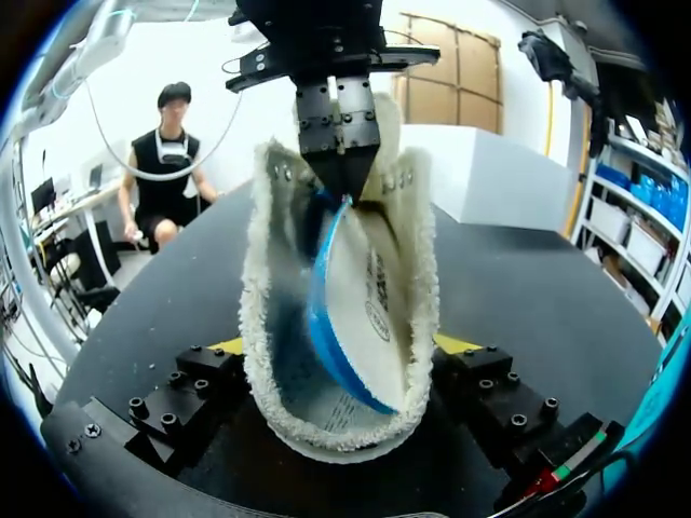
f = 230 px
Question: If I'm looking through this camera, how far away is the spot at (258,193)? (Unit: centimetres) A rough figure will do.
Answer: 10 centimetres

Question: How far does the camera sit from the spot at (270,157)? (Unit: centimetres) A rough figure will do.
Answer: 10 centimetres

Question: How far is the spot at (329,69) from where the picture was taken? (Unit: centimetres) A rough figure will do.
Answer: 11 centimetres

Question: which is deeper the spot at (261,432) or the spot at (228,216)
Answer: the spot at (228,216)

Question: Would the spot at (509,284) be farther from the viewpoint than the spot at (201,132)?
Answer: nope

